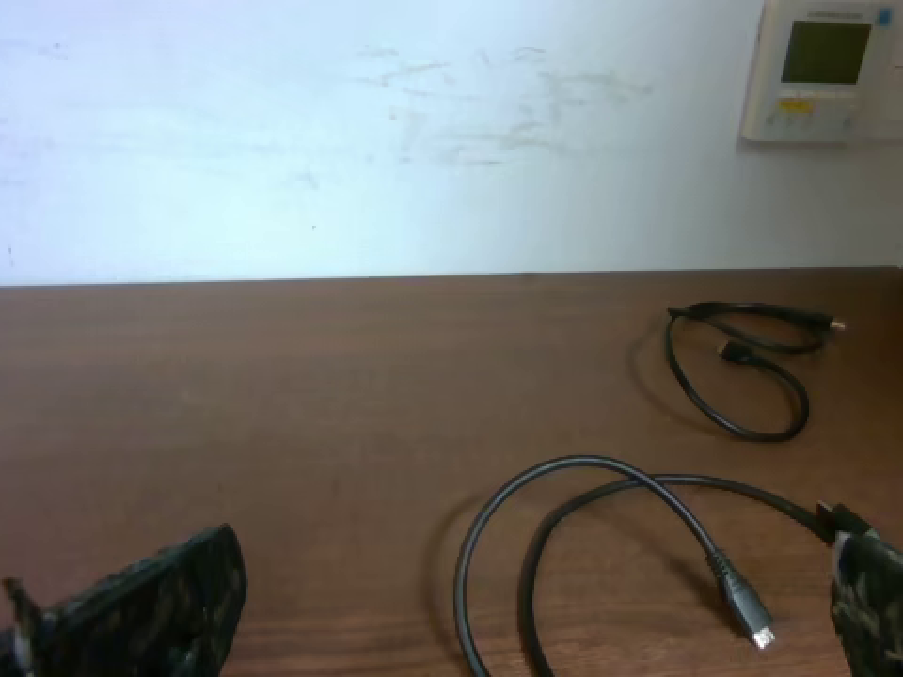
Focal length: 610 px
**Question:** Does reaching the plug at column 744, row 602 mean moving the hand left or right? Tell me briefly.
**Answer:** Right!

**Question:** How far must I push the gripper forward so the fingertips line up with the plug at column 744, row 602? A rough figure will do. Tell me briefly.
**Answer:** Roughly 5 in.

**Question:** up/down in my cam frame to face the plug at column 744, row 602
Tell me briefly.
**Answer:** Head down to aim at the plug at column 744, row 602.

